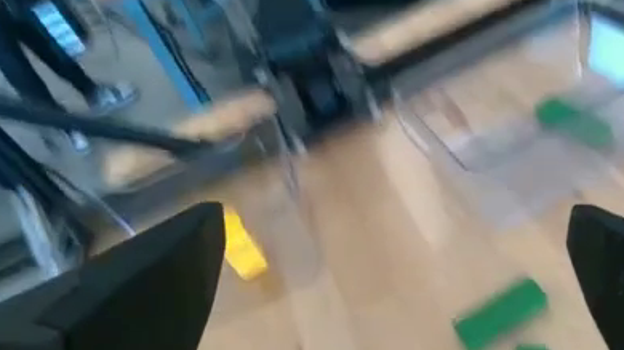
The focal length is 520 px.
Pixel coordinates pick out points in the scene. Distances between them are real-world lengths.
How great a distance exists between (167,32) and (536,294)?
1769mm

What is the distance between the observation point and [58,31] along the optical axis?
5.808 feet

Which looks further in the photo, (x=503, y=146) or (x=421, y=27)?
(x=421, y=27)

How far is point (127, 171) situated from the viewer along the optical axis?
0.74m

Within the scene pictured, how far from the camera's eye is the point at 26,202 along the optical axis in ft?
2.06

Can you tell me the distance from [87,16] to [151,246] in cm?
193.4

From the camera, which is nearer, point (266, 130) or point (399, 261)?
point (399, 261)

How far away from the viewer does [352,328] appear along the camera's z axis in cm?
45.2

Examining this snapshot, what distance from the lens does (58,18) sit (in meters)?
1.75

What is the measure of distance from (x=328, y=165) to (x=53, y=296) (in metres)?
0.55

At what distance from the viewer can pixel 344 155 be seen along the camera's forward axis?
622 mm

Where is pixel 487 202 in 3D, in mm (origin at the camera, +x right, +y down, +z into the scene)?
(169, 26, 489)

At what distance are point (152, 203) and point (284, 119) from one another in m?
0.20

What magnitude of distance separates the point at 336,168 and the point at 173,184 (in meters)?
0.21

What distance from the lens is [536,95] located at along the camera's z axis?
22.41 inches

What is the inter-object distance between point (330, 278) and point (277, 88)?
0.32m

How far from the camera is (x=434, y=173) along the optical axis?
546 mm

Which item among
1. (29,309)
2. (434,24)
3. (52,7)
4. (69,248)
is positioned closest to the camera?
(29,309)

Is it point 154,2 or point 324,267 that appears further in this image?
point 154,2

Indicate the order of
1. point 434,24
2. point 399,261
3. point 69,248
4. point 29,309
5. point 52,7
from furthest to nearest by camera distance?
point 52,7
point 434,24
point 69,248
point 399,261
point 29,309

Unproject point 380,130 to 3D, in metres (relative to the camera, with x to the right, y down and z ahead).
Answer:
(0.084, -0.056, 0.630)

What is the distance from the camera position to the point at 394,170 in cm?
57.2

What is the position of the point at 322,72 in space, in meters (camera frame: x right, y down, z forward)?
(0.014, -0.129, 0.642)
